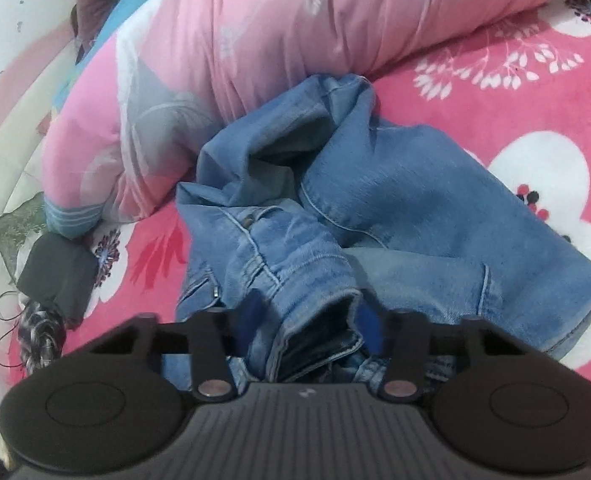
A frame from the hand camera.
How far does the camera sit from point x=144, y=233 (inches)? 18.1 in
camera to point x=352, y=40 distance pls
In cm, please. 26.7 cm
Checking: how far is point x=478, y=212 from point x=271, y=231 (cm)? 13.7 cm
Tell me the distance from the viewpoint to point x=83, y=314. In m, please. 0.469 m
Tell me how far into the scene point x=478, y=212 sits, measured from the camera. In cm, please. 18.6 cm
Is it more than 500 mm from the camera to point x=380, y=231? no
